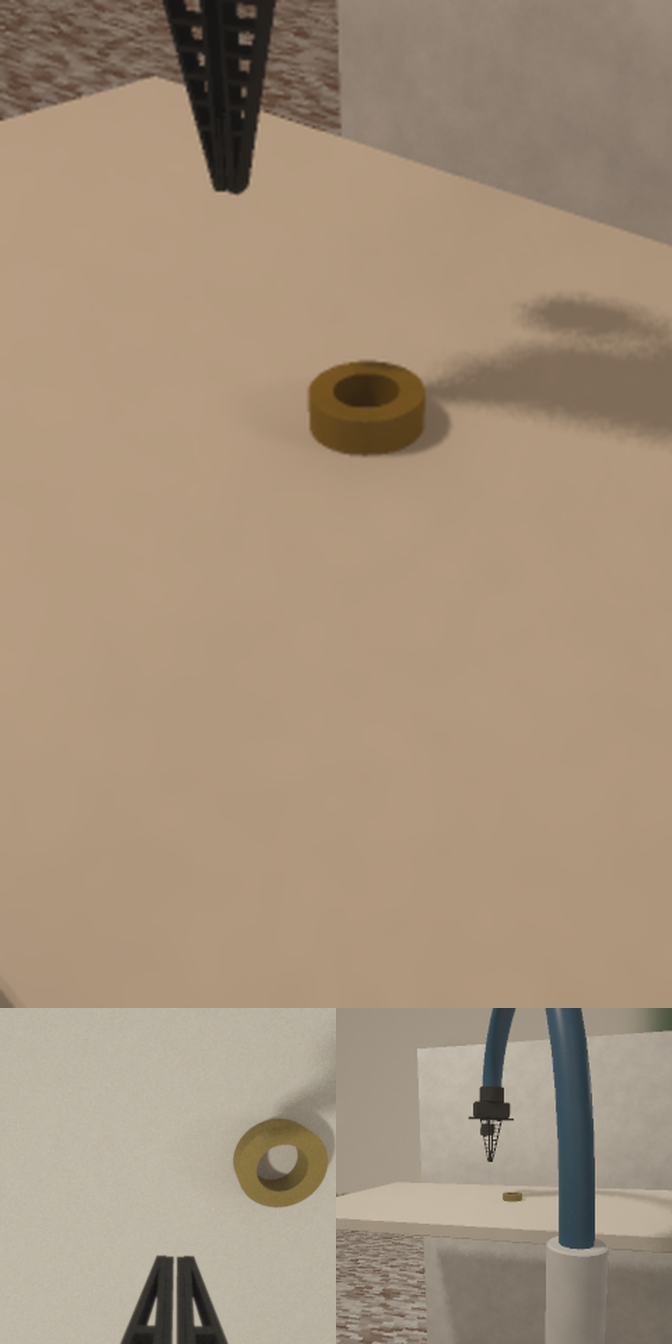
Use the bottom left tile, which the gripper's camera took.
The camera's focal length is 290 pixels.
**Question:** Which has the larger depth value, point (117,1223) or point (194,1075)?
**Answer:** point (117,1223)

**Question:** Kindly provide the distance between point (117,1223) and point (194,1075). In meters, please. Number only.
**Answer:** 0.125

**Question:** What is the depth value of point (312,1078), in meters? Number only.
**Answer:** 0.175

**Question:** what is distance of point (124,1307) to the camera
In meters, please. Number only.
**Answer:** 0.262

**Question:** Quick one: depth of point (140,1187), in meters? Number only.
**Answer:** 0.213

